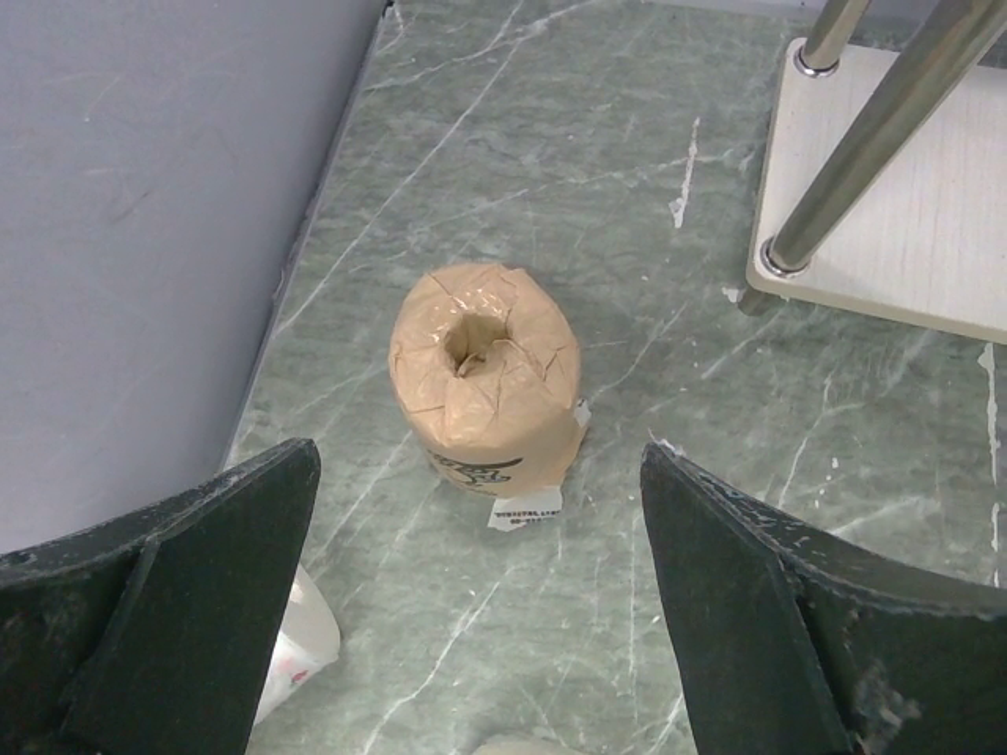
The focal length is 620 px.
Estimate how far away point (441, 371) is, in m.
0.319
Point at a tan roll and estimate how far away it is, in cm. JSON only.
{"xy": [483, 357], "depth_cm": 32.7}
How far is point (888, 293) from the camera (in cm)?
37.1
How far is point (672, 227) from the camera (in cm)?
46.5
